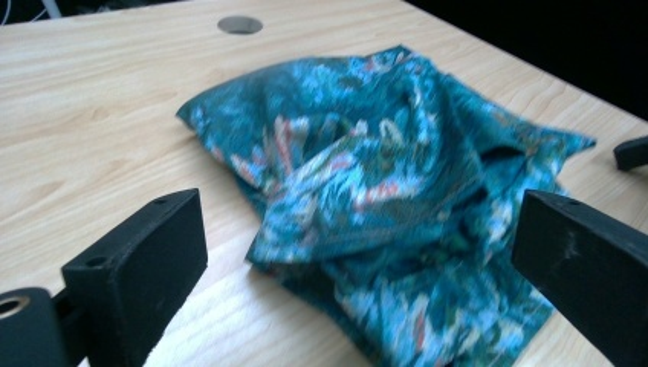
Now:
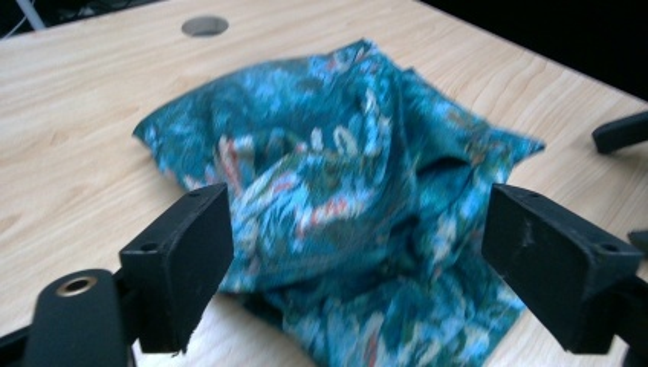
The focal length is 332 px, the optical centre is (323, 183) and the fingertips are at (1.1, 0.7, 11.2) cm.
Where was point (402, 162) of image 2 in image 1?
[462, 147]
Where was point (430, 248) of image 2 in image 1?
[485, 229]
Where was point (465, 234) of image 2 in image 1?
[515, 221]
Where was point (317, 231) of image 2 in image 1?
[376, 207]
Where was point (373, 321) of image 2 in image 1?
[420, 302]
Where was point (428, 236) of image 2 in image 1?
[483, 219]
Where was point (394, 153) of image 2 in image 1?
[450, 141]
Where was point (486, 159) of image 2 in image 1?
[540, 151]
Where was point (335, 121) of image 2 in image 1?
[380, 114]
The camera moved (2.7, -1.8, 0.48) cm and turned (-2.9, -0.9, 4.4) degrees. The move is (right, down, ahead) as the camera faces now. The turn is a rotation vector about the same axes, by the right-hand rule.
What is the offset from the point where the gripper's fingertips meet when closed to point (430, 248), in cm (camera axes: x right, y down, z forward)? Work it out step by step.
Match in image 1: (485, 229)
Lens distortion: small
With the camera's turn undone = (485, 229) rotated by (2.9, 0.9, -4.4) degrees = (493, 200)
Disparity in x = 493 − 430 = 63 px
Pixels from centre = 493 − 323 = 170 px
Depth = (focal length × move right − pixels from centre × move ahead) ÷ disparity = (332 × 2.7 − 170 × 0.48) ÷ 63 = (896.4 − 81.6) ÷ 63 = 814.8 ÷ 63 = 12.9 cm
Right of the camera = (x − centre x) × depth ÷ focal length = (430 − 323) × 12.9 ÷ 332 = 4.2 cm
Down from the camera = (y − centre y) × depth ÷ focal length = (248 − 183) × 12.9 ÷ 332 = 2.5 cm
Offset = (right, down, depth) − fingertips = (4.2, 2.5, 12.9) − (1.1, 0.7, 11.2) = (3.1, 1.8, 1.7) cm
Is that point where the fingertips would close? no
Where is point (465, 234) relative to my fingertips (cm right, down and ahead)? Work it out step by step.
Match in image 1: (515, 221)
Lens distortion: small
With the camera's turn undone = (515, 221) rotated by (2.9, 0.9, -4.4) degrees = (523, 189)
Disparity in x = 523 − 465 = 58 px
Pixels from centre = 523 − 323 = 200 px
Depth = (focal length × move right − pixels from centre × move ahead) ÷ disparity = (332 × 2.7 − 200 × 0.48) ÷ 58 = (896.4 − 96) ÷ 58 = 800.4 ÷ 58 = 13.8 cm
Right of the camera = (x − centre x) × depth ÷ focal length = (465 − 323) × 13.8 ÷ 332 = 5.9 cm
Down from the camera = (y − centre y) × depth ÷ focal length = (234 − 183) × 13.8 ÷ 332 = 2.1 cm
Offset = (right, down, depth) − fingertips = (5.9, 2.1, 13.8) − (1.1, 0.7, 11.2) = (4.8, 1.4, 2.6) cm
Is that point where the fingertips would close? no
